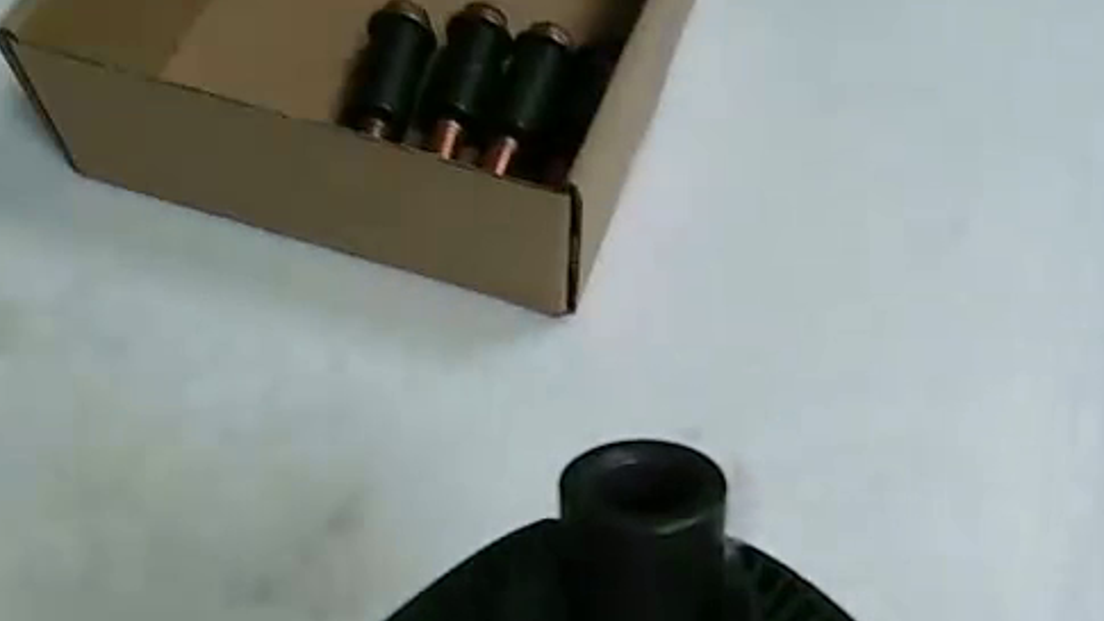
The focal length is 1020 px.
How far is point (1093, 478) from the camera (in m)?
0.308
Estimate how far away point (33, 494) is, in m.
0.263
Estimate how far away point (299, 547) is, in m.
0.266
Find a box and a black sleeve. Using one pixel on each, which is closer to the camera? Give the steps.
Box: pixel (272, 205), depth ≈ 30.0 cm
Black sleeve: pixel (645, 549), depth ≈ 12.3 cm
Comparison: 12.3 < 30.0
Answer: black sleeve
